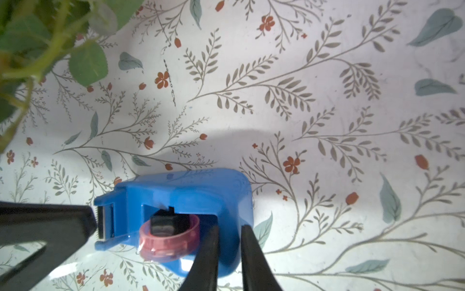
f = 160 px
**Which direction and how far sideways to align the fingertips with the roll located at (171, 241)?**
left by 3.4 centimetres

